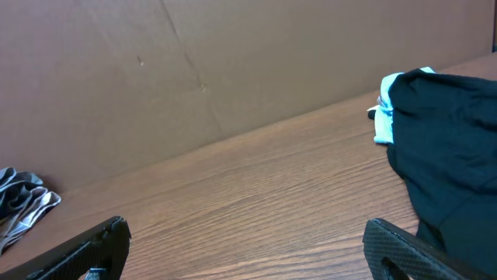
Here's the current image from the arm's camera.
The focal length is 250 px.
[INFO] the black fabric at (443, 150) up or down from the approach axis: down
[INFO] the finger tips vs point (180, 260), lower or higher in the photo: higher
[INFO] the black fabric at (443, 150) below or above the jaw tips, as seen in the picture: above
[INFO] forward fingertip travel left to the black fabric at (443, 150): 8 inches
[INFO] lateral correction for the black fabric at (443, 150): right
